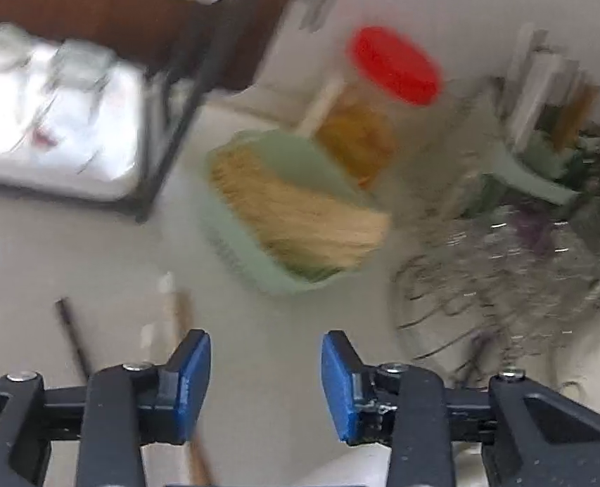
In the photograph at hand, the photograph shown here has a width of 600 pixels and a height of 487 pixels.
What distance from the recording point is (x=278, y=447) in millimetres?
351

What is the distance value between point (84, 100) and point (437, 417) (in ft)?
1.16

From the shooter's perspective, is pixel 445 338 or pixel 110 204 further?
pixel 445 338

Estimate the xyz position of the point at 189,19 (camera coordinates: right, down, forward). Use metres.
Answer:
(-0.080, -0.166, 0.361)

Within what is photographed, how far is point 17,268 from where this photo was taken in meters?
0.33

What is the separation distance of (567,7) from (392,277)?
0.35 m

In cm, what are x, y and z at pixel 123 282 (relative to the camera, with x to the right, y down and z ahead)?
(-12.6, 2.8, 36.5)

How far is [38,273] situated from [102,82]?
0.468 ft

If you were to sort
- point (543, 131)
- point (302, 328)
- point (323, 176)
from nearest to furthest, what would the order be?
1. point (302, 328)
2. point (323, 176)
3. point (543, 131)

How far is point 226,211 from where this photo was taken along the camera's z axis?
0.37m

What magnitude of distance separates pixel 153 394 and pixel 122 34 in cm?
33.9

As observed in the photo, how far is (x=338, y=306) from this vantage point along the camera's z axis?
18.00 inches

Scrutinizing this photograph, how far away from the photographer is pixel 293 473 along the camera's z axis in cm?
34.5

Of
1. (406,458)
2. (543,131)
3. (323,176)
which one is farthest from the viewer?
(543,131)

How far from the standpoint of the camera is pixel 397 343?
46.7 centimetres

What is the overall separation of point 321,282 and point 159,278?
0.391ft

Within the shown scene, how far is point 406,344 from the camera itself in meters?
0.47

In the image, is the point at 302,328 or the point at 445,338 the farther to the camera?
the point at 445,338

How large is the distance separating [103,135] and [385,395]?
1.270 ft

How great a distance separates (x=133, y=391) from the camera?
91 mm

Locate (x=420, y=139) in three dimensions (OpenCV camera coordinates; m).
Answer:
(0.117, -0.099, 0.494)

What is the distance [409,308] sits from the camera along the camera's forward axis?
500 mm

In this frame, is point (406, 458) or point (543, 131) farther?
point (543, 131)
